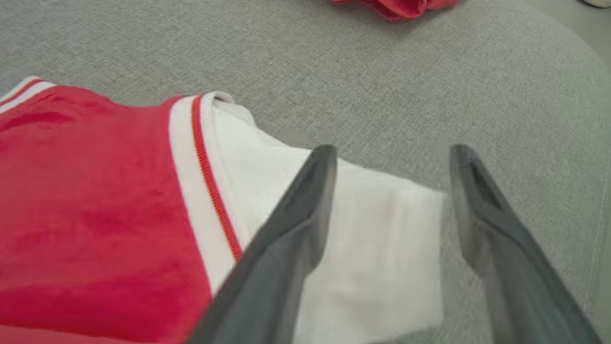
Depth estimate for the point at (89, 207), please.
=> 15.6 centimeters
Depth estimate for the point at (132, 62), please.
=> 22.4 centimeters
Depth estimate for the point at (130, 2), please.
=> 25.7 centimeters
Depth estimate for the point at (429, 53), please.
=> 26.0 centimeters
